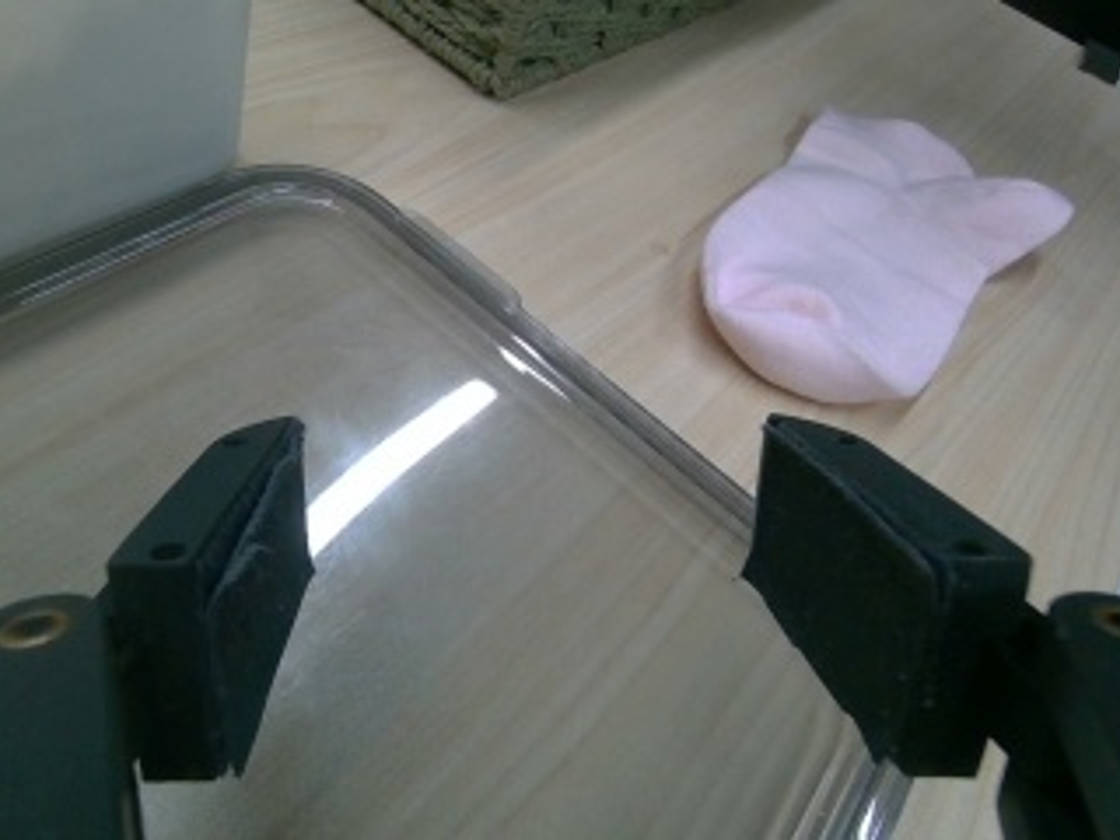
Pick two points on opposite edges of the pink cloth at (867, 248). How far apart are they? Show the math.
Physical size ~ 7.7 cm
Endpoints: (781, 173), (958, 327)
Size in pixels = sqrt((958 - 781)**2 + (327 - 173)**2) = 235 px
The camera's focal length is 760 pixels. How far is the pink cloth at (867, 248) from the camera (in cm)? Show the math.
Distance from the camera = focal length * physical size / size in pixels = 760 * 7.7 / 235 = 24.9 cm
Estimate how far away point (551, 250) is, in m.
0.221
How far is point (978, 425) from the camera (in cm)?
22.2
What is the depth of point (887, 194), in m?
0.279
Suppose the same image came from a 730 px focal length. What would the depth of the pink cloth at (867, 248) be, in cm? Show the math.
Distance from the camera = focal length * physical size / size in pixels = 730 * 7.7 / 235 = 23.9 cm
